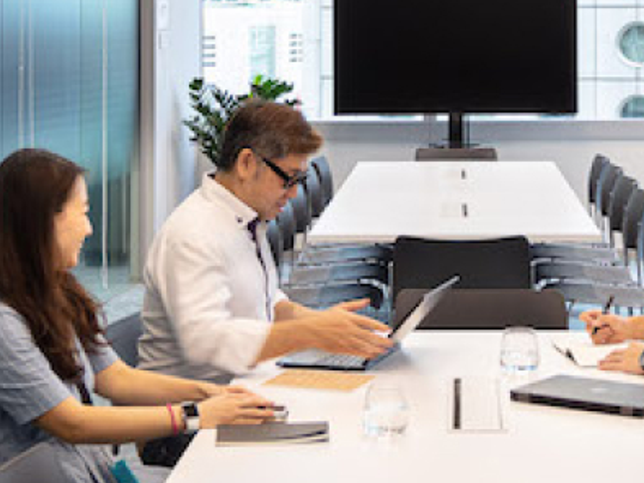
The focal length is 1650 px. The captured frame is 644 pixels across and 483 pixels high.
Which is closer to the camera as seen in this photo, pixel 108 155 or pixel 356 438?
pixel 356 438

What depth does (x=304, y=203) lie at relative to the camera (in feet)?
29.0

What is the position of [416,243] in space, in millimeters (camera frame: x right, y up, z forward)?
(348, -9, 6077)

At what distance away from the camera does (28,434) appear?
3544 millimetres

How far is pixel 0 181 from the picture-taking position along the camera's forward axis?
11.4ft

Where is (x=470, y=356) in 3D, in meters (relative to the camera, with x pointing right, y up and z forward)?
(0.37, -0.28, 4.09)

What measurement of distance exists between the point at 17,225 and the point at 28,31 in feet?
15.6

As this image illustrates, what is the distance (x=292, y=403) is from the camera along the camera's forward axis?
3.54 metres

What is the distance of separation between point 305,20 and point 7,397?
29.2ft

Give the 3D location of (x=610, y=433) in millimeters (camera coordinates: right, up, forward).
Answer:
(568, -377, 3236)

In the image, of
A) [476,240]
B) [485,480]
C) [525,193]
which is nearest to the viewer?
[485,480]

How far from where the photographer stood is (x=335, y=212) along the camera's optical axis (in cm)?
699

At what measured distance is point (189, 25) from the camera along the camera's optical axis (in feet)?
38.3

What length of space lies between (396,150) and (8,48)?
4710 millimetres

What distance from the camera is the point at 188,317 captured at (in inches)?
157

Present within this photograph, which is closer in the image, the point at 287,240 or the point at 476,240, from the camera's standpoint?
the point at 476,240

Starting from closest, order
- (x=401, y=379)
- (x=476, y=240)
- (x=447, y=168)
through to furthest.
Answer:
(x=401, y=379) < (x=476, y=240) < (x=447, y=168)

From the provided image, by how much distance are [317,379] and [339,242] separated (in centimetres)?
241

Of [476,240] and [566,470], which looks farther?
[476,240]

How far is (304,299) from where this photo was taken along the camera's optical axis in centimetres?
670

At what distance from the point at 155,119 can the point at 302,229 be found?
7.18ft

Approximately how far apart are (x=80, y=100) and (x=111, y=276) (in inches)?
51.0

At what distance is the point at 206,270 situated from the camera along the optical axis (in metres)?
4.05
